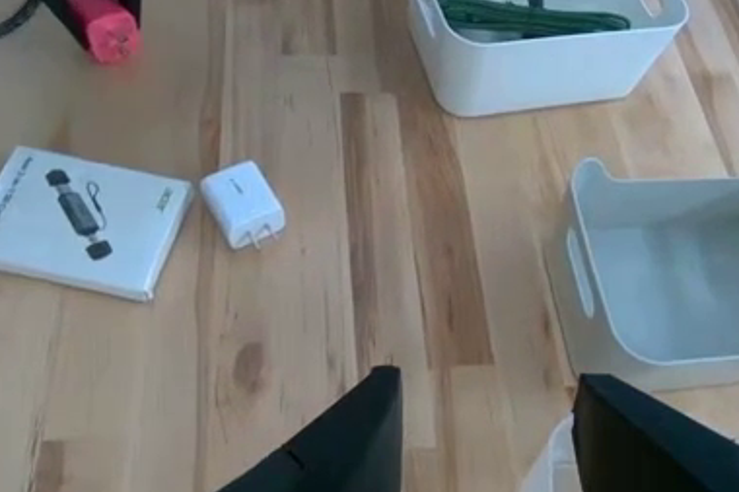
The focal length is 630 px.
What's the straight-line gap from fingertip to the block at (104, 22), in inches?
17.1 inches
